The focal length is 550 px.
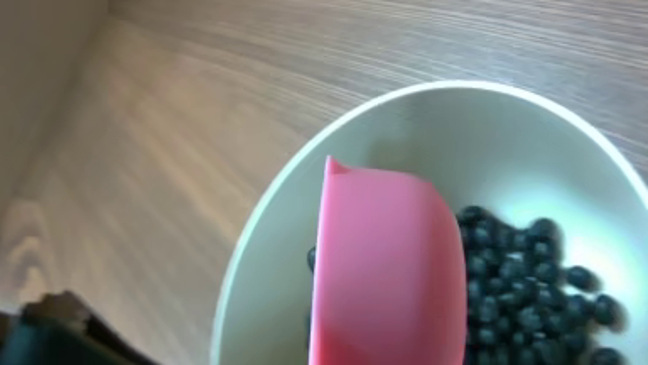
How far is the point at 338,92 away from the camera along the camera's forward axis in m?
0.38

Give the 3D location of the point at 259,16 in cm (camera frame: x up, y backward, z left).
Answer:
(14.7, -49.5, 5.8)

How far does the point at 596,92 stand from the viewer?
0.26 metres

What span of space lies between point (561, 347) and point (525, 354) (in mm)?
12

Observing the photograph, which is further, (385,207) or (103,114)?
(103,114)

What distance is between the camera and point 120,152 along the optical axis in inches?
23.89

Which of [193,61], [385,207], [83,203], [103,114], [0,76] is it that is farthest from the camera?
[0,76]

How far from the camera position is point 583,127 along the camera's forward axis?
0.478 ft

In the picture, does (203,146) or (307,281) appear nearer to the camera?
(307,281)

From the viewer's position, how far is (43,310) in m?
0.23

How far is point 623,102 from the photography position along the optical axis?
0.25 m

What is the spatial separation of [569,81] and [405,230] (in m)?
0.18

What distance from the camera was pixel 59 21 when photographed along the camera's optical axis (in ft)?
2.57

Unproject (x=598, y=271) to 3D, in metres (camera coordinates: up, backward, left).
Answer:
(-0.031, -0.188, -0.095)

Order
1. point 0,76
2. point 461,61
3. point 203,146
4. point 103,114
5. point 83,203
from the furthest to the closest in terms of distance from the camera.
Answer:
point 0,76 → point 103,114 → point 83,203 → point 203,146 → point 461,61

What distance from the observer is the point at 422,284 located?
124 millimetres

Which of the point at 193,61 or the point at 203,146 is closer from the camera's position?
the point at 203,146

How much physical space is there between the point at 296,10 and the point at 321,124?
0.410 feet

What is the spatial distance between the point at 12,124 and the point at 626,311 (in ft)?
2.77

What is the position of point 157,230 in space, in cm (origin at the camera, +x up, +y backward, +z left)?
(-4.4, -49.2, 15.0)

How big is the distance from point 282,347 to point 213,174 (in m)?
0.24

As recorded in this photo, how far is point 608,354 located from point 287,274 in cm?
12.9

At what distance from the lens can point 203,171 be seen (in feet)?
1.55
